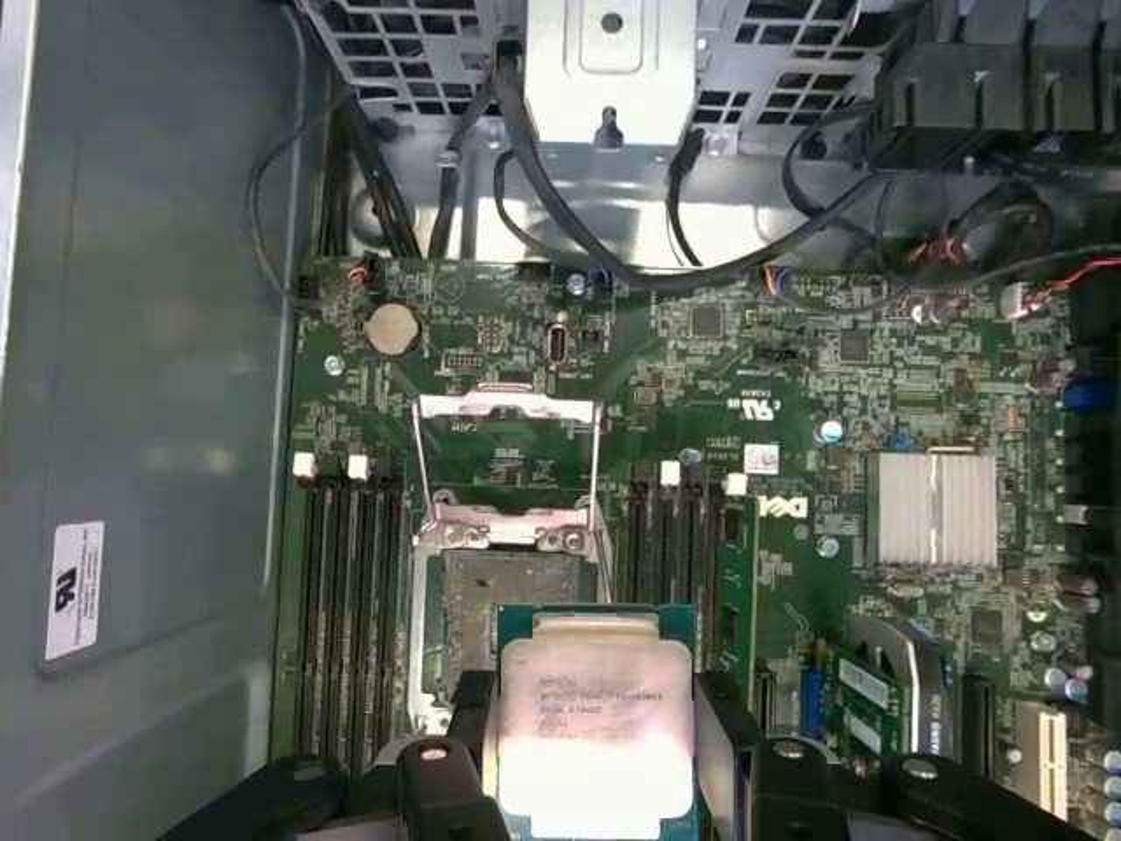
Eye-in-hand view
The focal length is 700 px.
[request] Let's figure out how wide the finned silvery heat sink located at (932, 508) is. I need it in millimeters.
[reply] Looks like 46mm.
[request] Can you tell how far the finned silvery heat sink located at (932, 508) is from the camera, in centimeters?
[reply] The camera is 25.6cm from the finned silvery heat sink located at (932, 508).
